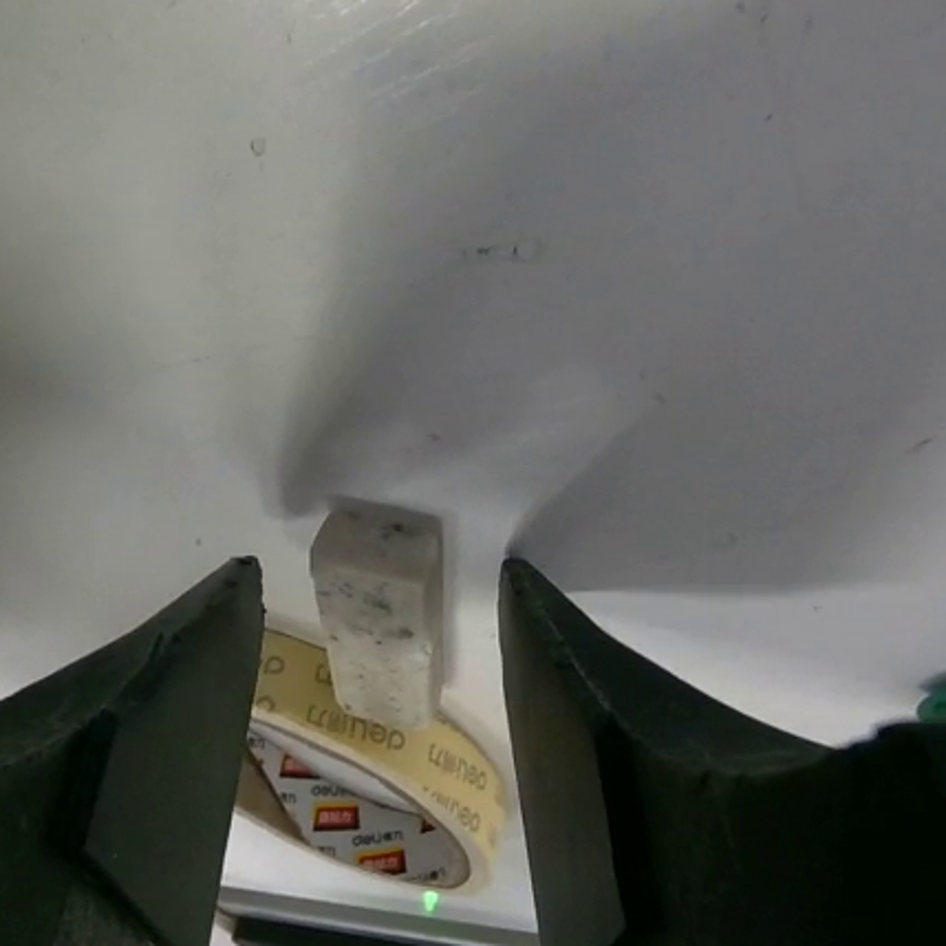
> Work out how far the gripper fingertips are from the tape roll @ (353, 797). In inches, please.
Measured at the fingertips, my distance to the tape roll @ (353, 797) is 4.9 inches.
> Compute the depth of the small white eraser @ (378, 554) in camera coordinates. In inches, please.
From the look of it, the small white eraser @ (378, 554) is 5.7 inches from the camera.
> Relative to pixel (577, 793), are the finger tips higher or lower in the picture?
The finger tips are higher in the picture.
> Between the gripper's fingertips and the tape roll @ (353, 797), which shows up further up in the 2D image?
The gripper's fingertips are further up in the 2D image.
